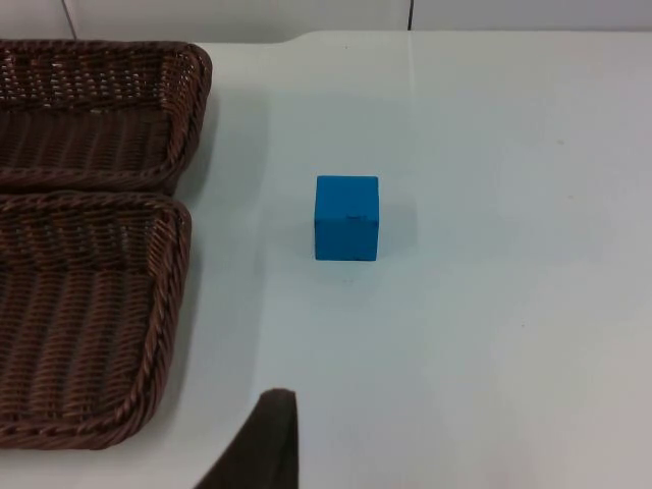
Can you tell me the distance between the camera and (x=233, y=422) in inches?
16.16

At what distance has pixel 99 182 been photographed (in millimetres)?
466

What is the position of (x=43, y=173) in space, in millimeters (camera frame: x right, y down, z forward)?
(-210, -66, 468)

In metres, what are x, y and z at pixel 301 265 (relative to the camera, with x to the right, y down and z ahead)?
(-0.019, 0.003, 0.497)

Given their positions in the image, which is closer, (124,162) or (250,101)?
(124,162)

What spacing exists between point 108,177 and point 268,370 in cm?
18.7

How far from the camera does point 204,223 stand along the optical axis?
20.78 inches

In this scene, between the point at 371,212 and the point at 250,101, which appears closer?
the point at 371,212

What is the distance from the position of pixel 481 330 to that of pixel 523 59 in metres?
0.37

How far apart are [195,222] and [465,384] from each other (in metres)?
0.26

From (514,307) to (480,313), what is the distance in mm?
27

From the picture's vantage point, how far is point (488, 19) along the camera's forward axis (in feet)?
2.34

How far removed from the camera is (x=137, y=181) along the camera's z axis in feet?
1.53

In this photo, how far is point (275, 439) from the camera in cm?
9.4

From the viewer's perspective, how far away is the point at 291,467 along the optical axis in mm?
100

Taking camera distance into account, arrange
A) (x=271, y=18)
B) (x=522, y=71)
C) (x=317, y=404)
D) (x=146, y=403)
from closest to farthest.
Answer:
(x=146, y=403) → (x=317, y=404) → (x=522, y=71) → (x=271, y=18)

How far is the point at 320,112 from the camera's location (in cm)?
62.6

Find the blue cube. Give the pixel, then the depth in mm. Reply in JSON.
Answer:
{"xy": [346, 216], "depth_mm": 464}
